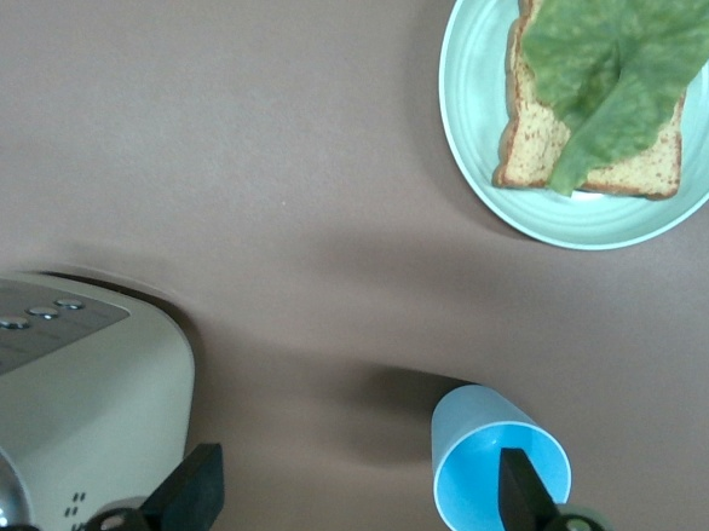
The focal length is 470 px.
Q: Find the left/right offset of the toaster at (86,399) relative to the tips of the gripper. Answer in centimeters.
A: From here, 11.5 centimeters left.
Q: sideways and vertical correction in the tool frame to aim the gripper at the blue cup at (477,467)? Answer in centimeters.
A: Shift 7.1 centimeters right and 7.4 centimeters down.
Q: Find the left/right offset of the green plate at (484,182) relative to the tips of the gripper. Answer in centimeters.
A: From here, 6.9 centimeters right.
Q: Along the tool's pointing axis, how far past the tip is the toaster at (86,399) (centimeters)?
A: 2.9 centimeters in the pointing direction.
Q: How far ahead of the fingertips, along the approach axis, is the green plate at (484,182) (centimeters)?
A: About 14.1 centimeters, forward only.
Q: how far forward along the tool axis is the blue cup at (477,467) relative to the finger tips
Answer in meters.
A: Looks like 0.161 meters.
